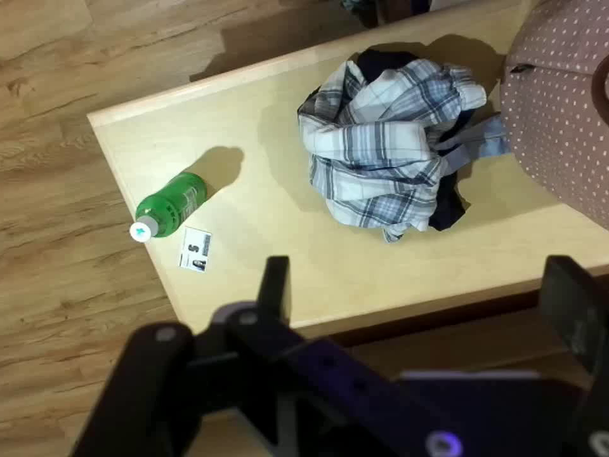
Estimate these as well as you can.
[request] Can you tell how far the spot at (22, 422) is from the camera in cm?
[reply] around 177.7 cm
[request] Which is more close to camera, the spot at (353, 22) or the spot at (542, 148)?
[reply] the spot at (542, 148)
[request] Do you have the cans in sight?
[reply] no
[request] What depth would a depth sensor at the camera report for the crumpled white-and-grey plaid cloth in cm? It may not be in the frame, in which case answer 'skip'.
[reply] around 62.4 cm
